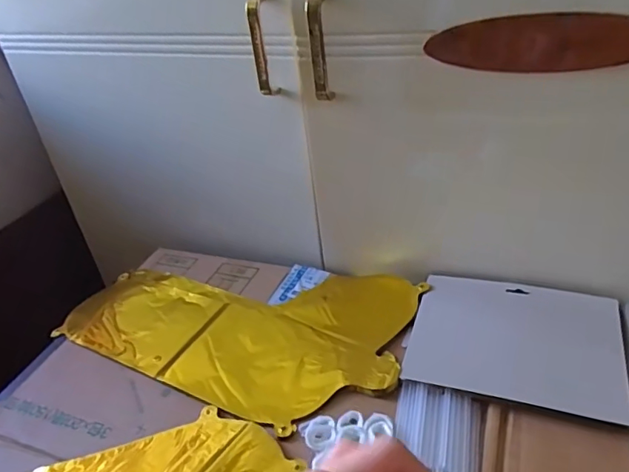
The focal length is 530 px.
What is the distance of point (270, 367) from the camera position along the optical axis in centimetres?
54.2

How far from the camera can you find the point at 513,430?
457mm

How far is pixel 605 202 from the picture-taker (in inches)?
24.32

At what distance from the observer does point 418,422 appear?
46.3cm

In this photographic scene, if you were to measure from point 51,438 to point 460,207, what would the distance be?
520 millimetres

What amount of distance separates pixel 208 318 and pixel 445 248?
30.9 centimetres

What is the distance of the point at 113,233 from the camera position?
3.157ft

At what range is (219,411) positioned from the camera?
0.50m

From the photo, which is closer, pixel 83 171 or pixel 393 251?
pixel 393 251

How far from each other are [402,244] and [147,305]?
330 mm

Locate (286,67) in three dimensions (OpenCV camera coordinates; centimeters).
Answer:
(-3.1, -18.3, 57.3)

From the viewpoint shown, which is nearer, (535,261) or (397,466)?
(397,466)

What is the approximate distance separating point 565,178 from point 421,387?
31.7 cm

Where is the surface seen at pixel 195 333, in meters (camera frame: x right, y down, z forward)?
(-0.135, 0.110, 0.595)

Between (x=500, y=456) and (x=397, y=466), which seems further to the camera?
(x=500, y=456)

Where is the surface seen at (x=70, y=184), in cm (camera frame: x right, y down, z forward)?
(-41.9, -8.8, 89.8)

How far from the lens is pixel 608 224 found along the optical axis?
0.62 metres

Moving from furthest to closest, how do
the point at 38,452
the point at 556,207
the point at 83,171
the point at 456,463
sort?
the point at 83,171 > the point at 556,207 > the point at 38,452 > the point at 456,463

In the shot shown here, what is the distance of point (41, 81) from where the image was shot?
79.0 centimetres

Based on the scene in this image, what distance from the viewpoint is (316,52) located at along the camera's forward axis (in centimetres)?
51.8

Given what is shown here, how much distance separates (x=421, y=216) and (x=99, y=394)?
0.42 metres

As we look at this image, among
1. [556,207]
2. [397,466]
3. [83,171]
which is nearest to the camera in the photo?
[397,466]

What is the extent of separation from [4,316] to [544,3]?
3.347 feet
